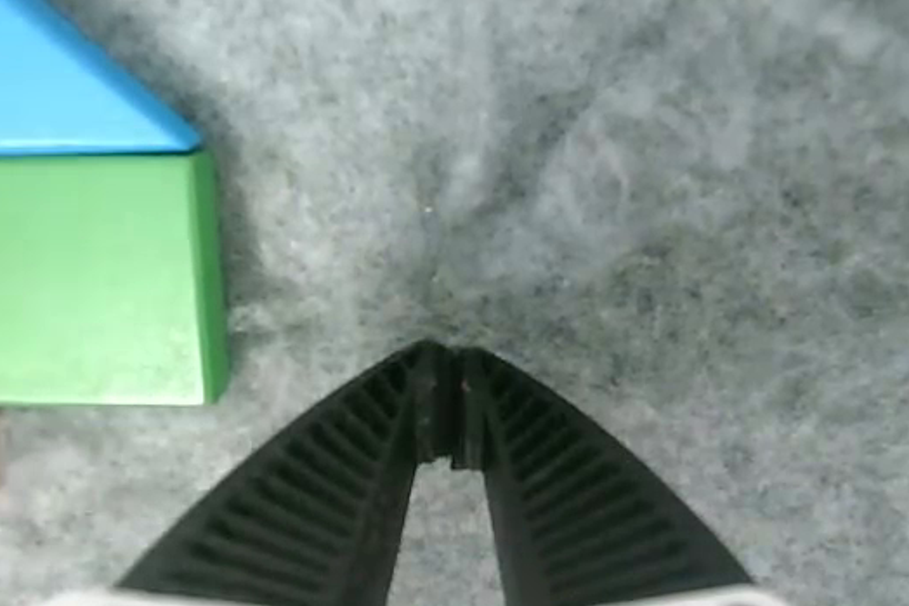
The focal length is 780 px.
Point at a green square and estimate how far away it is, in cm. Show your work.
Location: (80, 261)
Opposite edges: (78, 157), (85, 401)
Apparent size = sqrt((85 - 78)^2 + (401 - 157)^2) = 244 px
Real size ≈ 3.4 cm
Distance from the camera = focal length * real size / apparent size = 780 * 3.4 / 244 = 10.9 cm
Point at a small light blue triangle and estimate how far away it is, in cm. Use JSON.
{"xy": [26, 87], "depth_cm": 9.8}
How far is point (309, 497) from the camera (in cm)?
9.0
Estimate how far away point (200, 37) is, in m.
0.106
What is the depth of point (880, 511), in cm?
12.6
